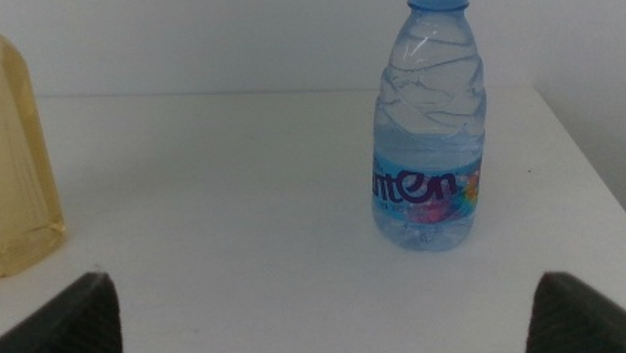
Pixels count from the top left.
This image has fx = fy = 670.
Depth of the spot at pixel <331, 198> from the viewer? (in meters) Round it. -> Approximately 0.47 meters.
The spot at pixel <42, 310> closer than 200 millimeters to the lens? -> Yes
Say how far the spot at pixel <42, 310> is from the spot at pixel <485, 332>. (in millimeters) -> Around 297 millimeters.
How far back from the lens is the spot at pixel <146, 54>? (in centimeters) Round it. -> Roughly 62 centimeters from the viewpoint.
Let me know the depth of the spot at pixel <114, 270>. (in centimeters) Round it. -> It's about 40 centimeters away.
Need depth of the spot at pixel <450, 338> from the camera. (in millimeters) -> Roughly 356 millimeters.
